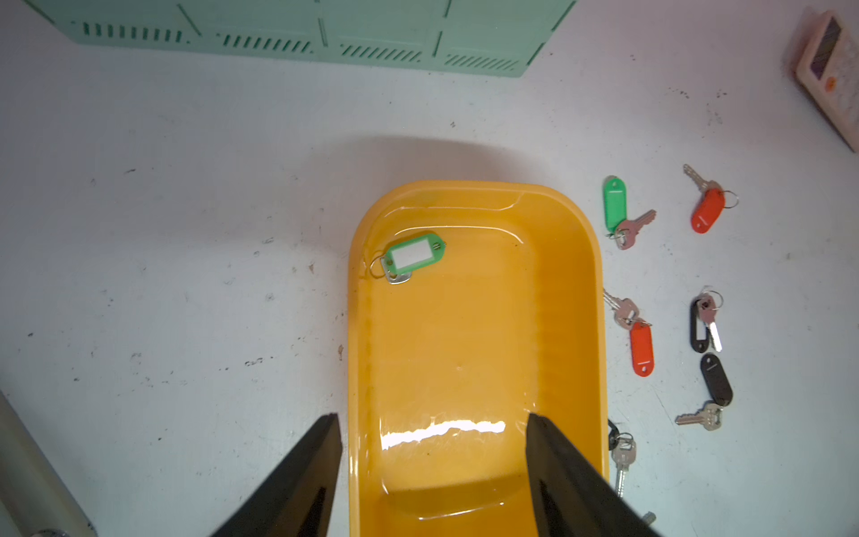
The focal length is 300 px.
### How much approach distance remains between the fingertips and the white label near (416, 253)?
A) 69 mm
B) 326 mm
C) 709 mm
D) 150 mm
D

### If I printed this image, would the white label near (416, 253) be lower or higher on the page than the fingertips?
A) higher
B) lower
A

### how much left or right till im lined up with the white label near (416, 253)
11 mm left

